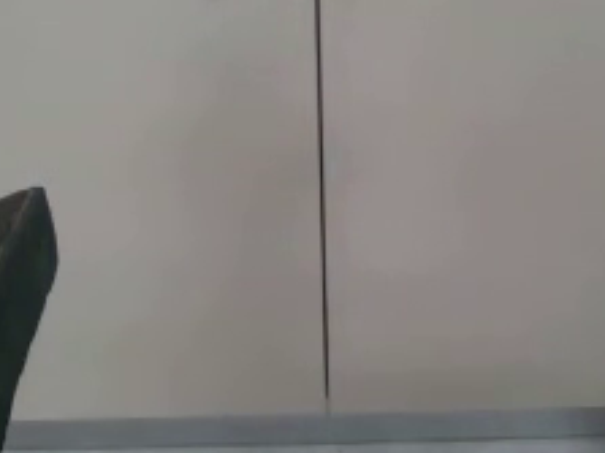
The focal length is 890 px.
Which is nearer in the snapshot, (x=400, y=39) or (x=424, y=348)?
(x=400, y=39)

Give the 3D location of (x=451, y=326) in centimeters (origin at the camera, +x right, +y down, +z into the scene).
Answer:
(12.4, 8.4, 73.3)

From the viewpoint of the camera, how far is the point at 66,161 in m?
0.63

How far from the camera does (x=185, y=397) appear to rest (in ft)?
2.56

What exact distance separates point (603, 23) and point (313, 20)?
7.25 inches

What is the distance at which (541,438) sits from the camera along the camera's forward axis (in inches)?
34.99

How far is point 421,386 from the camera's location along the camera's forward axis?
30.66 inches

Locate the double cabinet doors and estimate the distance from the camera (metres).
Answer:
(321,31), 0.567 metres

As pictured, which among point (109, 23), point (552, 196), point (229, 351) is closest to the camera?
point (109, 23)

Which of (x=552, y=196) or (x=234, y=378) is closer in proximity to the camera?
(x=552, y=196)

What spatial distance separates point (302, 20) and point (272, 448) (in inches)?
19.02

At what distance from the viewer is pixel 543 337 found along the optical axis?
741 millimetres

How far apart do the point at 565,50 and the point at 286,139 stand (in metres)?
0.19

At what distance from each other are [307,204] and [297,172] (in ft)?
0.10

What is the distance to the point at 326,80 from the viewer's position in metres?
0.59

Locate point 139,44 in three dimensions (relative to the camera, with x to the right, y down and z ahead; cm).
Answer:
(-10.4, -11.5, 57.3)

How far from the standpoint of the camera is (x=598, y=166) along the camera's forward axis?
2.077ft

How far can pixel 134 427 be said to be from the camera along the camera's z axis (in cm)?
87.6
